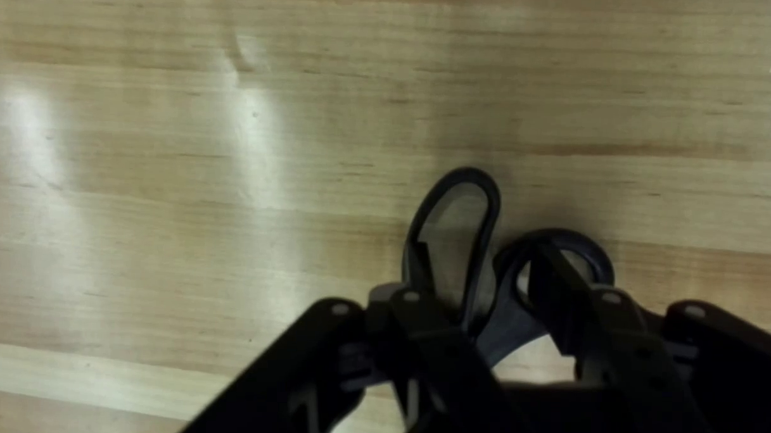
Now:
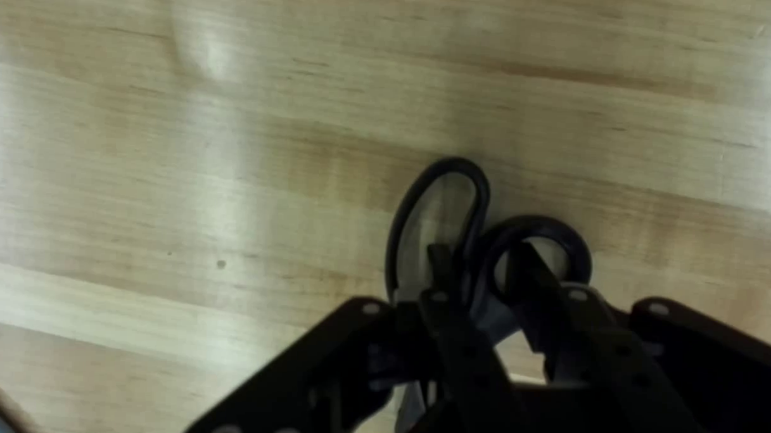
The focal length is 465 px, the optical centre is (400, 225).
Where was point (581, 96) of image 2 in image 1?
[613, 168]
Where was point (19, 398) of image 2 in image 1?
out of view
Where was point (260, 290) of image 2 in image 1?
hidden
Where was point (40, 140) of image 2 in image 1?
[132, 253]
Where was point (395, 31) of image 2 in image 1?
[430, 129]
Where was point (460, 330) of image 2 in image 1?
on the gripper
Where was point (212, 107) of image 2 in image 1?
[274, 212]
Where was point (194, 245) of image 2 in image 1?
[270, 332]
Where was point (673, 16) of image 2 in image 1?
[696, 85]
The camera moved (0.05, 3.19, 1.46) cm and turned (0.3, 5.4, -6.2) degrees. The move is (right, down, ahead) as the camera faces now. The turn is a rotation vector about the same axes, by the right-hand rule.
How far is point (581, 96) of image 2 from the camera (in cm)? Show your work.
Same point in image 1: (613, 168)
Lens distortion: small
Without the rotation = (613, 168) rotated by (-0.3, -5.4, 6.2) degrees = (567, 193)
Parallax in y = 193 − 96 = 97 px
Pixels from centre = 193 − 225 = -32 px
Depth = (focal length × move down − pixels from centre × move ahead) / parallax = (465 × 3.19 − (-32) × 1.46) / 97 = (1483.35 − (-46.72)) / 97 = 1530.07 / 97 = 15.8 cm
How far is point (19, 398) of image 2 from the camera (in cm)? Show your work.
Same point in image 1: out of view, so can't triangulate
Depth by eye ≈ 20.2 cm
